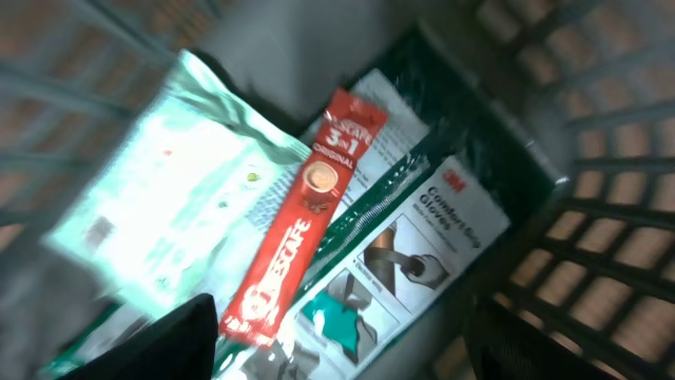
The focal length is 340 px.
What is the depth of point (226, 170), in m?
0.18
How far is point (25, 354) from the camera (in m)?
0.20
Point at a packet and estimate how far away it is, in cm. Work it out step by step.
Position in the image: (354, 120)
Opposite edges: (240, 340), (362, 103)
Size in the image = sqrt((362 - 240)^2 + (340 - 103)^2) = 267 px
Physical size ≈ 15.6 cm
Distance = focal length * physical size / size in the image = 340 * 15.6 / 267 = 19.9 cm
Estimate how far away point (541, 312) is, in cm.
18.0
